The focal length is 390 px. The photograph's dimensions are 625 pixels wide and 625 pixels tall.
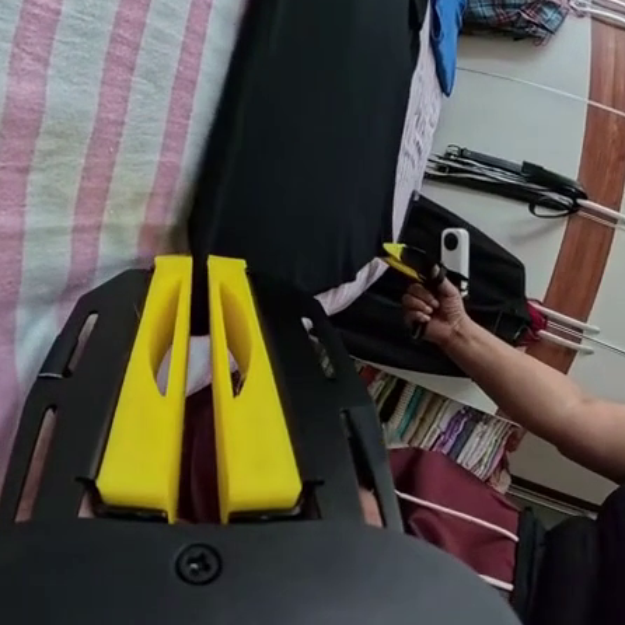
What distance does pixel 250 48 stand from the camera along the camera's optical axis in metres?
0.149

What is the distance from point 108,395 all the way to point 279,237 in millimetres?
200

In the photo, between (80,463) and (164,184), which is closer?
(80,463)

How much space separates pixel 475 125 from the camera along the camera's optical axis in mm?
1485

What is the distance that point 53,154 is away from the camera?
92 mm

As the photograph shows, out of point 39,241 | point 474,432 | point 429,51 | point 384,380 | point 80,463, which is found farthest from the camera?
point 384,380

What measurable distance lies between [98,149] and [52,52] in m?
0.036

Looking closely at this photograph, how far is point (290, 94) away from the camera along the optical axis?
208 mm

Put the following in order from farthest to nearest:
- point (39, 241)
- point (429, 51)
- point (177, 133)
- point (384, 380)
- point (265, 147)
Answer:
1. point (384, 380)
2. point (429, 51)
3. point (265, 147)
4. point (177, 133)
5. point (39, 241)

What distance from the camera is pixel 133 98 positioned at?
0.367 ft

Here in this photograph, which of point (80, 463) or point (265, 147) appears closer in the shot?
point (80, 463)

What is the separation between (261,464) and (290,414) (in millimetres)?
13

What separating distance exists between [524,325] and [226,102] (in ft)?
5.117

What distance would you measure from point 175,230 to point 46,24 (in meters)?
0.102

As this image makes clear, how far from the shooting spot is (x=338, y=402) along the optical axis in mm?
85

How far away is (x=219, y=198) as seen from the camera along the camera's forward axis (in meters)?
0.164

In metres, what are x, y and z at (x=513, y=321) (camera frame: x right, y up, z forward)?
(0.772, -0.051, 1.456)

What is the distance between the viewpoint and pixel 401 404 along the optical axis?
1.957 m

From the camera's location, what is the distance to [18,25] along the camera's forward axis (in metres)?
0.064

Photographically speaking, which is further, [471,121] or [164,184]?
[471,121]

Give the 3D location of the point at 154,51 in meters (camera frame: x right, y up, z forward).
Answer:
(-0.051, 0.093, 0.111)

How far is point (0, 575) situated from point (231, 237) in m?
0.185

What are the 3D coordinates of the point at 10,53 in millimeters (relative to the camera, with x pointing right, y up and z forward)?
(-74, 67, 65)
